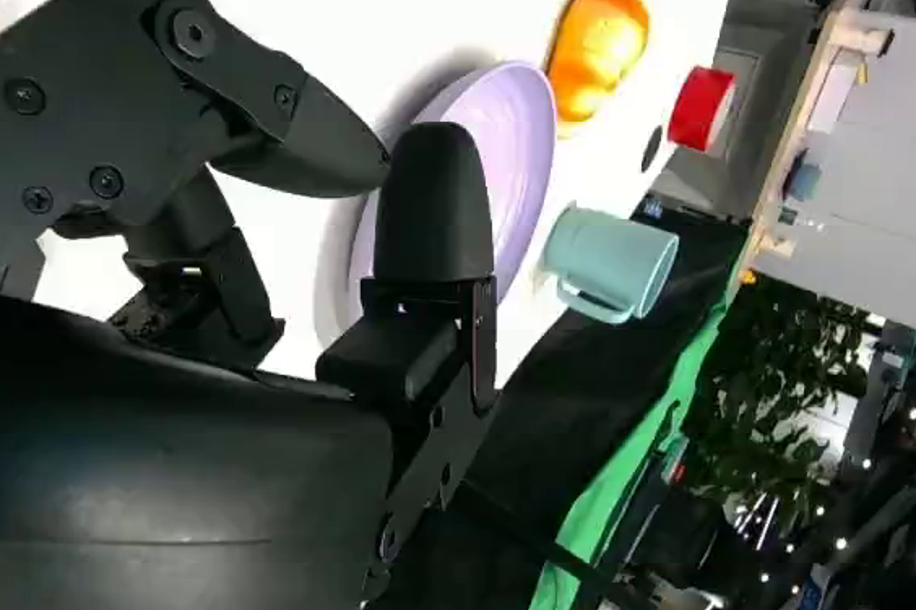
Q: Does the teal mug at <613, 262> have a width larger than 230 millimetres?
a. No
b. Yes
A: a
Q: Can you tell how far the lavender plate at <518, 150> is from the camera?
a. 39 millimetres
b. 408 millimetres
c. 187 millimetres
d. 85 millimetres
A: b
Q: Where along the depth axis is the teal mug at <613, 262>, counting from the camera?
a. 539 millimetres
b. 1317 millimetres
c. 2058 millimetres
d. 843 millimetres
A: a
